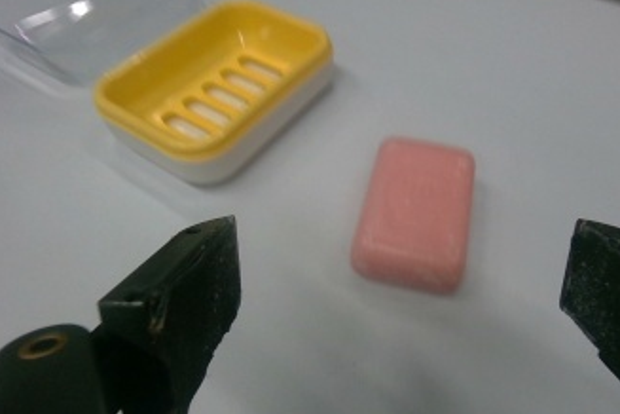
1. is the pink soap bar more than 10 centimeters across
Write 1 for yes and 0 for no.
0
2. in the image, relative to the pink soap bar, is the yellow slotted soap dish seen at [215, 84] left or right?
Left
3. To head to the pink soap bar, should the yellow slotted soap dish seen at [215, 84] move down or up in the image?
Down
